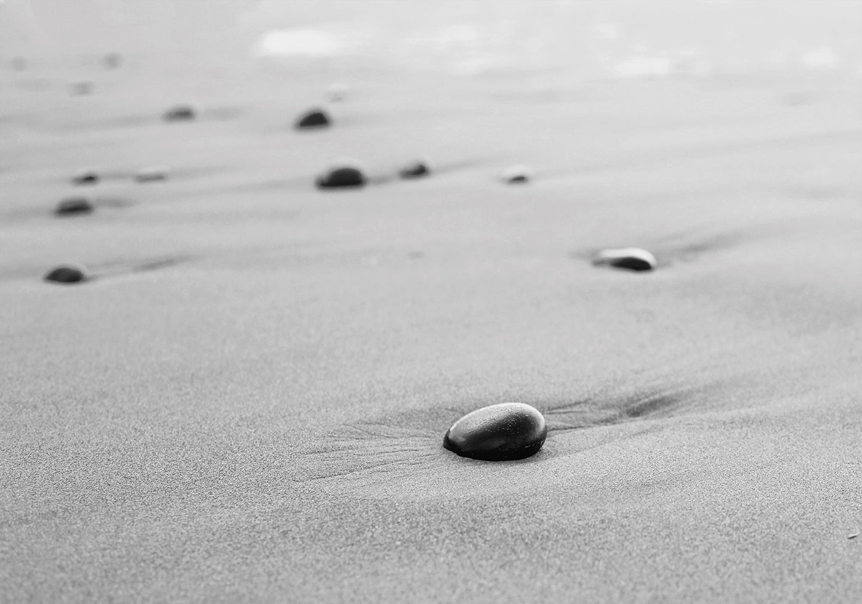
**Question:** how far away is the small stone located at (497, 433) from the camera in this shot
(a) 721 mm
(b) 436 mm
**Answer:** a

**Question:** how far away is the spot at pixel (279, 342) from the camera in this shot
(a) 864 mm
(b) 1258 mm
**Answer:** a

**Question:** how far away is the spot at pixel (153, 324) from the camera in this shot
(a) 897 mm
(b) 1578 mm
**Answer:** a

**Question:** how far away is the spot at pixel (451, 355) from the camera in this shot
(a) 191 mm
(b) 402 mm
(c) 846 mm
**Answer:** c

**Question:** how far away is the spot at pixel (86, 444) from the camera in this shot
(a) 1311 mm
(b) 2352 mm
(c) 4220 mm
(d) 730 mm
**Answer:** d

